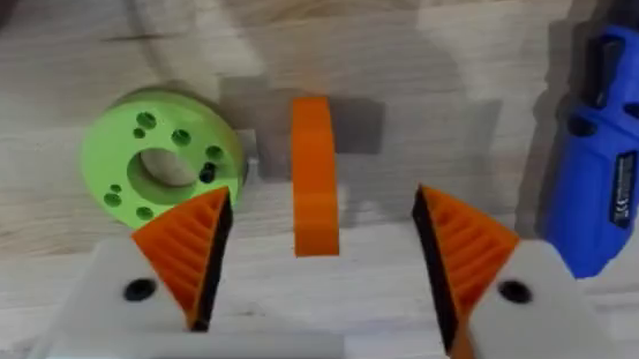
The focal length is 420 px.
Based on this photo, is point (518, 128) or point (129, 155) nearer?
point (129, 155)

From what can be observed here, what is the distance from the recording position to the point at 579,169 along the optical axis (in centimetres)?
23.1

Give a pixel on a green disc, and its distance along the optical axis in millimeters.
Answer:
(163, 172), 255 millimeters

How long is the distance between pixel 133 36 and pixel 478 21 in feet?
0.584

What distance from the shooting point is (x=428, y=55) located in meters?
0.228

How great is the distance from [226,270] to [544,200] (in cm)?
22.4

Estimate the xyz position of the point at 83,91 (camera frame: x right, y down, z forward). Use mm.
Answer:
(-129, -48, 229)

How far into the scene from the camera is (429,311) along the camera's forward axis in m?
0.336

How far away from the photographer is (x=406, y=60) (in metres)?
0.229

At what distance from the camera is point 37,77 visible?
0.735 ft

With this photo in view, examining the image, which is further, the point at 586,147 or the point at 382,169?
the point at 382,169

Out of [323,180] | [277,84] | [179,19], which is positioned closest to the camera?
[323,180]

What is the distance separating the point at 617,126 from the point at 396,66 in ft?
0.377

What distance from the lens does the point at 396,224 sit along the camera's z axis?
288mm

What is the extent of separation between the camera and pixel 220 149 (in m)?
0.236

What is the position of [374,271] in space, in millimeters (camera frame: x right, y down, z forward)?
(40, 68, 310)

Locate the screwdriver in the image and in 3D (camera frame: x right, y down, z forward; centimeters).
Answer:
(608,173), at (15.3, -0.3, 22.4)

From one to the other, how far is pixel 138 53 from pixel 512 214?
0.252 m

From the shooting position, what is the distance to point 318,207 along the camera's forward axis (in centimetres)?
18.3
